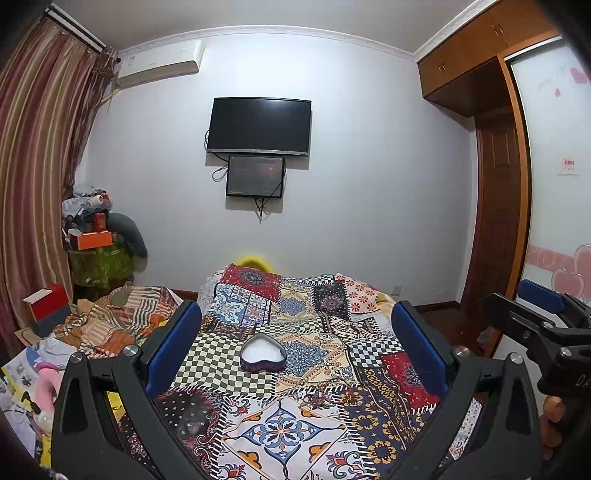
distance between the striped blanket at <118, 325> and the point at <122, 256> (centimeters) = 88
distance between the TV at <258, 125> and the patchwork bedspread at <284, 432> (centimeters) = 164
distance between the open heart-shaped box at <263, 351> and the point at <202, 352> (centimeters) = 14
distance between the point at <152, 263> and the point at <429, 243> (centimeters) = 239
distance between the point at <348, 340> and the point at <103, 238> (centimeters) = 157
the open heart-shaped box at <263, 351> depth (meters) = 0.46
